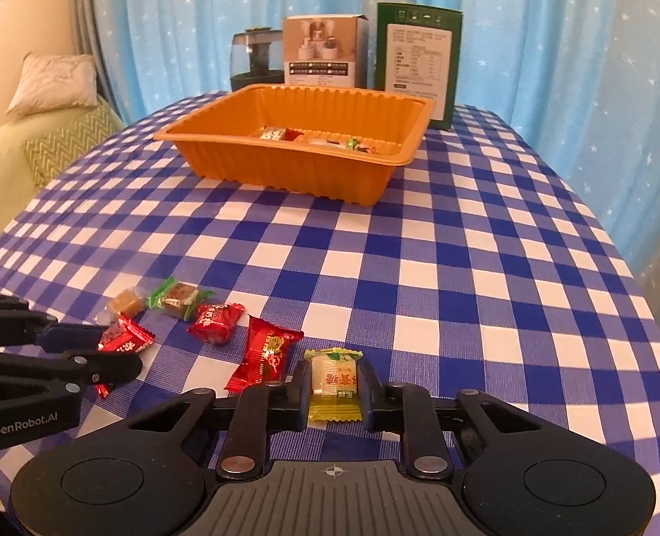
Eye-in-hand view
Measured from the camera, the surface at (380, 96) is 37.9 cm away.
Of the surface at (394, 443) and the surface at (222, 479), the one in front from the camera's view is the surface at (222, 479).
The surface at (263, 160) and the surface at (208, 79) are 94.2 cm apart.
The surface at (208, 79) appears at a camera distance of 95.2 cm.
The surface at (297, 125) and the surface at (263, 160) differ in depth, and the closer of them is the surface at (263, 160).
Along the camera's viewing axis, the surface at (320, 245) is 25.5 cm out.
